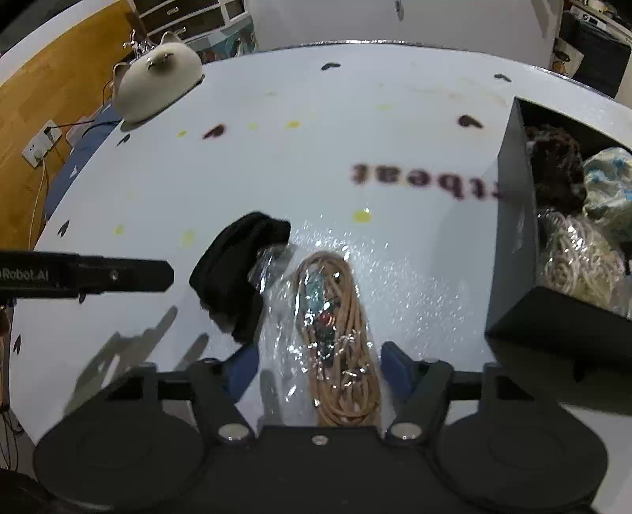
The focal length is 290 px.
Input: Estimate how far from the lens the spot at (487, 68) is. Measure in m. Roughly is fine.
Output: 0.31 m
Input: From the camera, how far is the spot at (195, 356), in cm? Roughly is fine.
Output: 18 cm
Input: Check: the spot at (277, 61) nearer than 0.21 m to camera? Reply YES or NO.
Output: NO
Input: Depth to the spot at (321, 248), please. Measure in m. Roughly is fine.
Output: 0.21 m
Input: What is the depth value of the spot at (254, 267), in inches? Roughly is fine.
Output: 8 in
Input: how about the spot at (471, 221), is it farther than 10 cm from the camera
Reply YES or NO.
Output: YES
